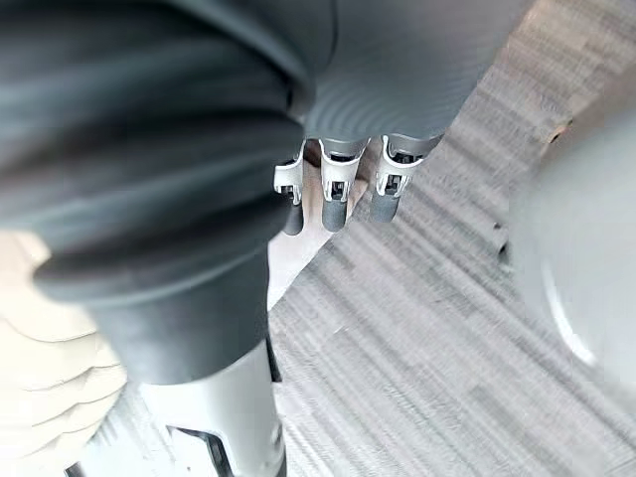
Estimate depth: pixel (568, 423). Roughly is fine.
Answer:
~50 cm.
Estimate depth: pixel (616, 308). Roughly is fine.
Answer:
~11 cm.
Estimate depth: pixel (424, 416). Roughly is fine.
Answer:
~62 cm.
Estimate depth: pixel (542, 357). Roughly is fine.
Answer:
~51 cm.
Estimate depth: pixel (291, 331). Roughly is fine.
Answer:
~76 cm.
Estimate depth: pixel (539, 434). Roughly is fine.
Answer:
~52 cm.
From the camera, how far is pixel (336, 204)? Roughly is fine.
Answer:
~18 cm.
